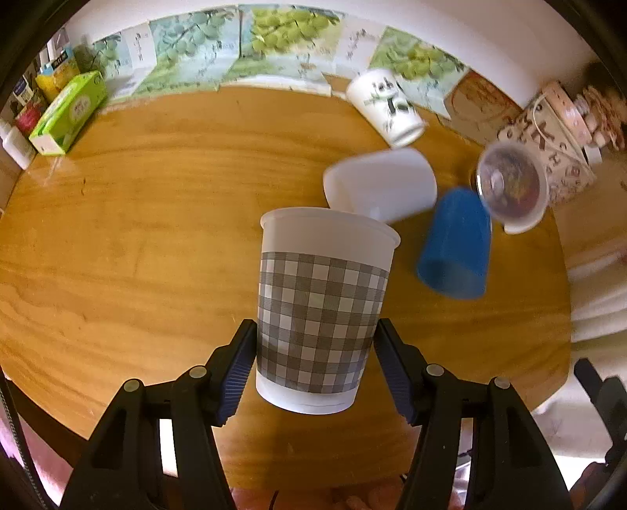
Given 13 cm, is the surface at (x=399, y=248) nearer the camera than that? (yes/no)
no
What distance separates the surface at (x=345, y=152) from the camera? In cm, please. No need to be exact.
roughly 24 cm
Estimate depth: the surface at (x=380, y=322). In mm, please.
roughly 106 mm
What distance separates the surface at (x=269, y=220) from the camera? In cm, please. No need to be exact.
roughly 10 cm
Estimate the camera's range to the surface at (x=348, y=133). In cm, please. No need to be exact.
roughly 25 cm
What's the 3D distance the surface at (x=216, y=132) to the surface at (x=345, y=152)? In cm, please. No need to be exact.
roughly 14 cm
